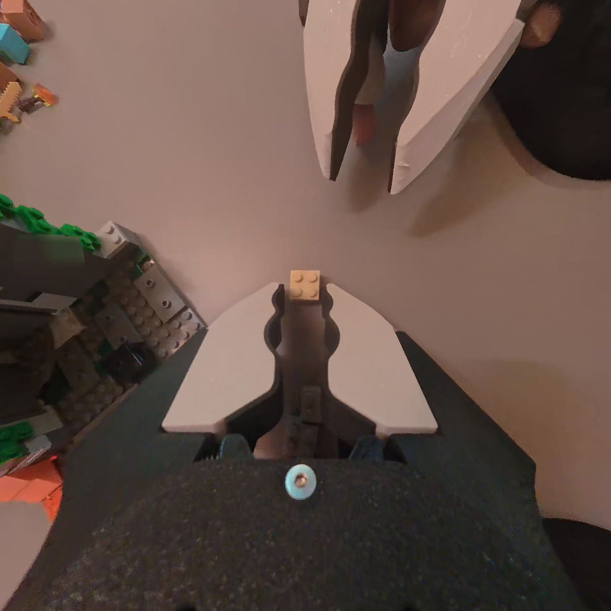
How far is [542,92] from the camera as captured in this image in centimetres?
13.4

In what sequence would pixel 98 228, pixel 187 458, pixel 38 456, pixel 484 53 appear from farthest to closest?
pixel 98 228 > pixel 38 456 > pixel 484 53 > pixel 187 458

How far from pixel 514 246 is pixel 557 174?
0.048 metres

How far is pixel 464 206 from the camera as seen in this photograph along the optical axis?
145 mm

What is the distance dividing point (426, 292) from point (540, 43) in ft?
0.330

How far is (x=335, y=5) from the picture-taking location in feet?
0.310

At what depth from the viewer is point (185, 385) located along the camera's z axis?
2.83 inches

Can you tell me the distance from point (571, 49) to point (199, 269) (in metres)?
0.230

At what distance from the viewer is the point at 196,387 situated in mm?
72

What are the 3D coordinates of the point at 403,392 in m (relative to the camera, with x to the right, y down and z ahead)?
(0.028, 0.024, 0.072)

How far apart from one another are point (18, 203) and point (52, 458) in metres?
0.168

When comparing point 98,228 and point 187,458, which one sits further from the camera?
point 98,228

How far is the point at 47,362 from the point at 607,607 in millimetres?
287

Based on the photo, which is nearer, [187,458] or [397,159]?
[187,458]

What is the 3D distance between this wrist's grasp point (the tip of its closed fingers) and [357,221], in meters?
0.052

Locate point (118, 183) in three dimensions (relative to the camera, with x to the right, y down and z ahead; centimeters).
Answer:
(-12.4, -8.1, 17.0)

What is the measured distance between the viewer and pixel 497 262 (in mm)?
140

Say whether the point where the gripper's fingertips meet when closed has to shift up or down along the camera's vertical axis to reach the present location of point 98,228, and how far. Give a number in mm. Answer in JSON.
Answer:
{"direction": "up", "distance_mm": 41}

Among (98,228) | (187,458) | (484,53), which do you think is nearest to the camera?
(187,458)

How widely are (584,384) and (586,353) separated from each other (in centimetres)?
1.6

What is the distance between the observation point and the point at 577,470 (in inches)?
4.89

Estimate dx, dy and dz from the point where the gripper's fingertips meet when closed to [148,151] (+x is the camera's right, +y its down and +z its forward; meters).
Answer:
(-0.103, -0.093, 0.027)

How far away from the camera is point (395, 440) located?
0.061 m

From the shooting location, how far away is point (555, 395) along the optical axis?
0.129 metres

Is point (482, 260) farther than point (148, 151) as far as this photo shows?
No

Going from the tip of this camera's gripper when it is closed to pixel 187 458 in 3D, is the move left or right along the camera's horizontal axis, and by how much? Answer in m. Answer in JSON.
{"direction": "left", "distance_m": 0.024}

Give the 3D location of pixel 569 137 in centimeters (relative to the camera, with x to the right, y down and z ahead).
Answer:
(13.5, -8.6, 13.1)
